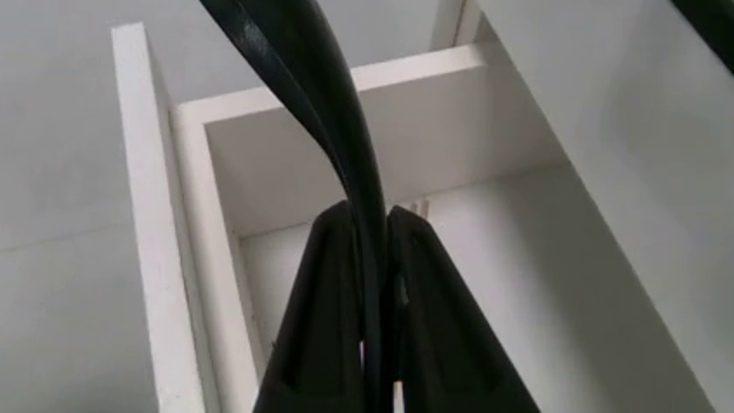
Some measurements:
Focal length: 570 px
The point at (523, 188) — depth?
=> 427 mm
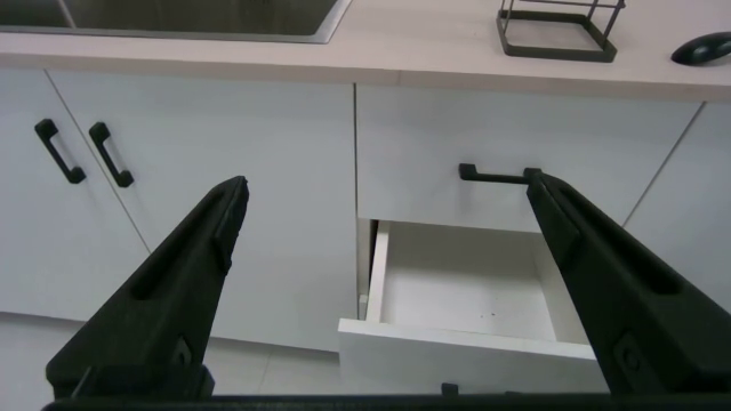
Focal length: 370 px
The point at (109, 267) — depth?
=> 700 mm
